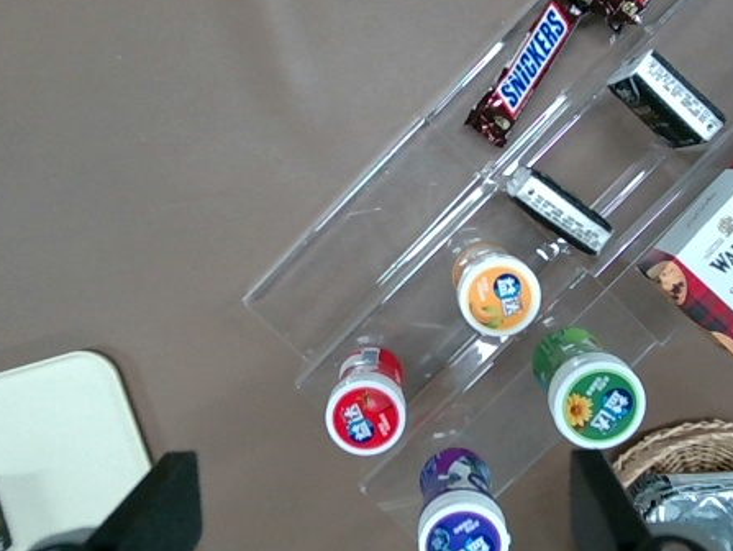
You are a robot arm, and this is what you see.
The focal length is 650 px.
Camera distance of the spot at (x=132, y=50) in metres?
0.553
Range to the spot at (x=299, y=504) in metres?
0.617
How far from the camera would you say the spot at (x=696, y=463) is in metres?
0.552
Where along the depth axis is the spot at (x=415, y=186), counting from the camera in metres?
0.558
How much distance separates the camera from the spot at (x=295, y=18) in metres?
0.541
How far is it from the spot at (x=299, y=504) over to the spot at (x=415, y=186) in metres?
0.307
